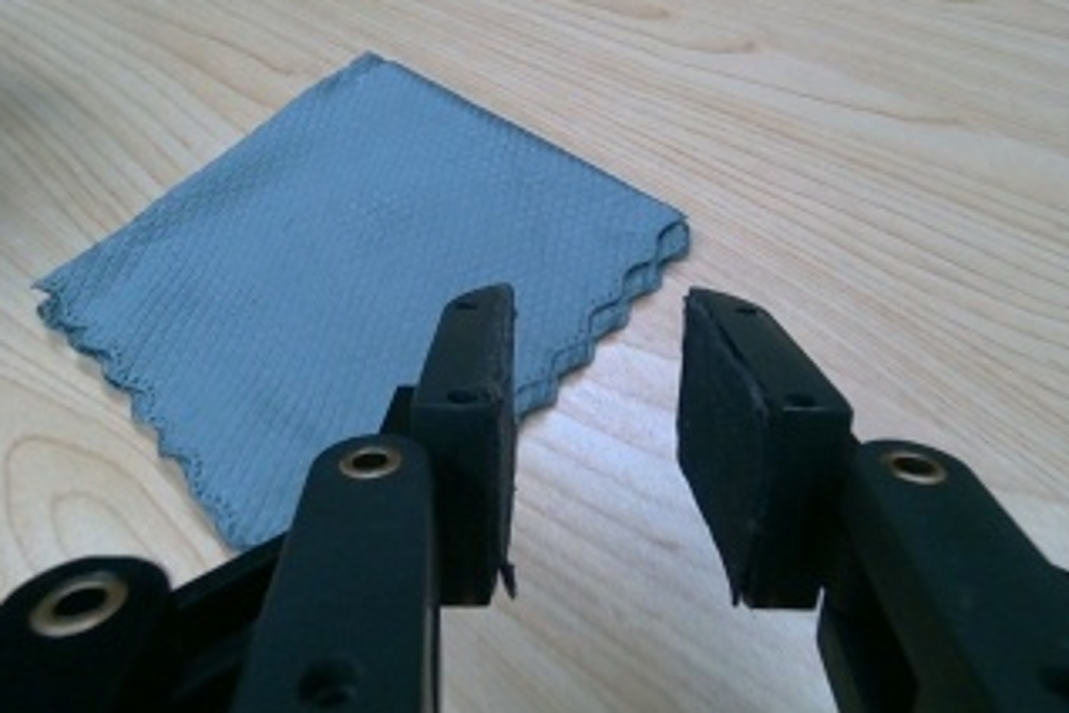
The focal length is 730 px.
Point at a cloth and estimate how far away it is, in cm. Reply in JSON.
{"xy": [250, 307], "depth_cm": 18.5}
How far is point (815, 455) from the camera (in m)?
0.07
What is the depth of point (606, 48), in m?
0.24
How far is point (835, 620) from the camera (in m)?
0.07
